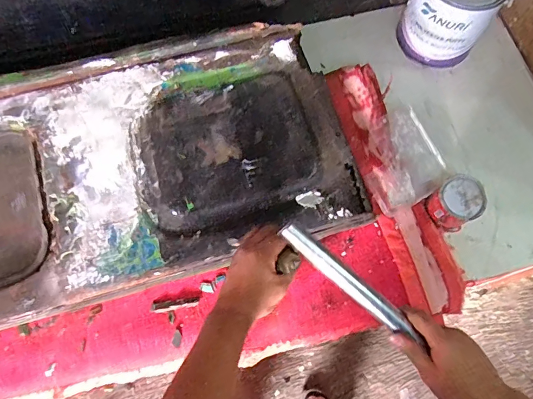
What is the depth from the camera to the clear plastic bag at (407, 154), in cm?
70.3
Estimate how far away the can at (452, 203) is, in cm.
66.0
